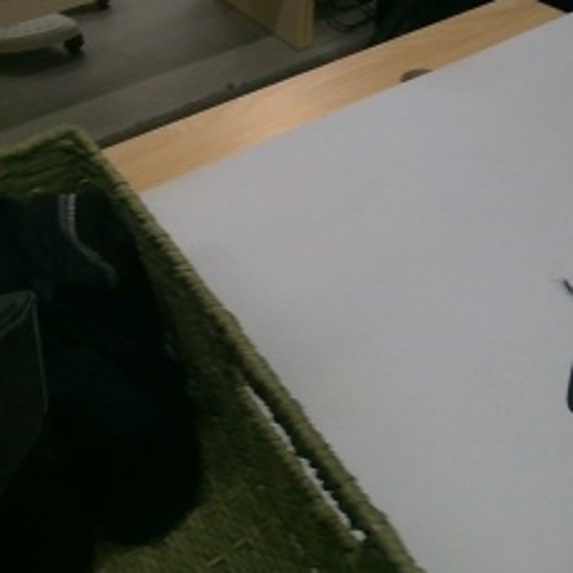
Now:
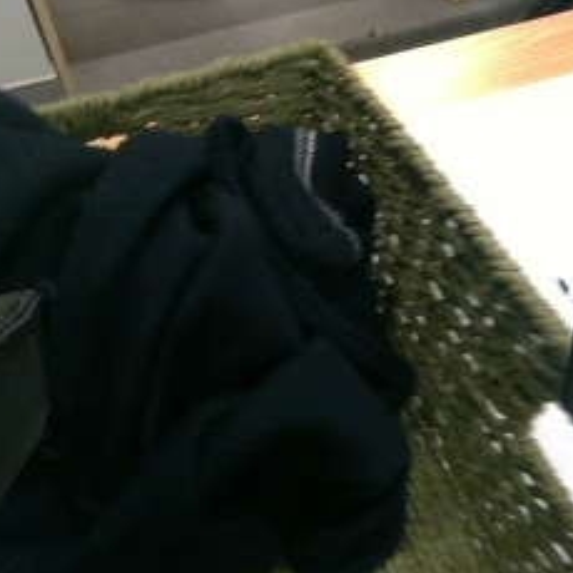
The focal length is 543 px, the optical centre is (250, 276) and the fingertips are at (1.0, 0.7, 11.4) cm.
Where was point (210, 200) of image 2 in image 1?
out of view
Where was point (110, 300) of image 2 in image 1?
out of view
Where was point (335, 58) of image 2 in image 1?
[81, 137]
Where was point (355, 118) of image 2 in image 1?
[104, 179]
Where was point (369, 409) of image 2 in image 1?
[114, 391]
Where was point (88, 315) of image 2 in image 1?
out of view
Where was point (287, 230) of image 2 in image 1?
[48, 272]
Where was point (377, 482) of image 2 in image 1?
[128, 440]
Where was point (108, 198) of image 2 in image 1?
out of view
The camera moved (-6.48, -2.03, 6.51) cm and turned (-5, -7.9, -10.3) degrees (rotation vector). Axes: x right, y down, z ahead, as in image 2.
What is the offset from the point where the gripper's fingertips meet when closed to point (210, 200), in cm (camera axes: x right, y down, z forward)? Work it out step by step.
Match in image 1: out of view, so can't triangulate
Estimated depth: about 16.2 cm
Right of the camera = (x - centre x) * depth / focal length = (210 - 250) * 16.2 / 543 = -1.2 cm
Down from the camera = (y - centre y) * depth / focal length = (200 - 276) * 16.2 / 543 = -2.3 cm
Offset = (right, down, depth) - fingertips = (-1.2, -2.3, 16.2) - (1.0, 0.7, 11.4) = (-2.2, -3.0, 4.8) cm
Between the fingers? no
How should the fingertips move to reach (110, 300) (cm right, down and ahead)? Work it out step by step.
Match in image 1: out of view, so can't triangulate
Estimated depth: about 13.8 cm
Right of the camera = (x - centre x) * depth / focal length = (110 - 250) * 13.8 / 543 = -3.6 cm
Down from the camera = (y - centre y) * depth / focal length = (300 - 276) * 13.8 / 543 = 0.6 cm
Offset = (right, down, depth) - fingertips = (-3.6, 0.6, 13.8) - (1.0, 0.7, 11.4) = (-4.6, -0.1, 2.4) cm
Between the fingers? no
